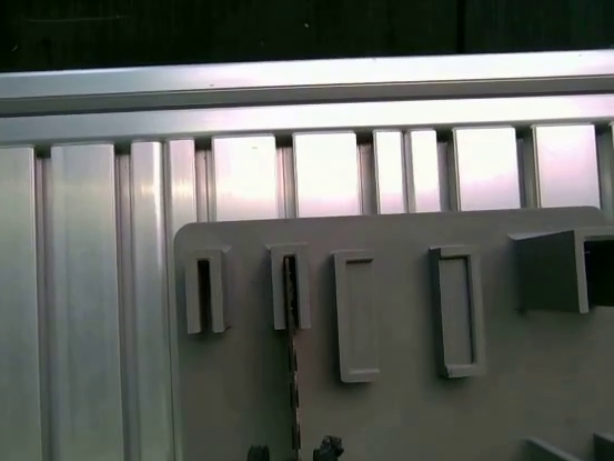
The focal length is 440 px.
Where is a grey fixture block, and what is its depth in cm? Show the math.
Position in the image: (565, 267)
Edges: (563, 231), (567, 310)
Apparent span = √((567 - 563)² + (310 - 231)²) = 79 px
Physical span ≈ 3.2 cm
Depth = focal length · physical span / apparent span = 440 · 3.2 / 79 = 17.8 cm
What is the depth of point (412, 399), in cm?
20.5
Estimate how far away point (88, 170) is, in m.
0.213
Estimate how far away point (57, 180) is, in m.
0.213
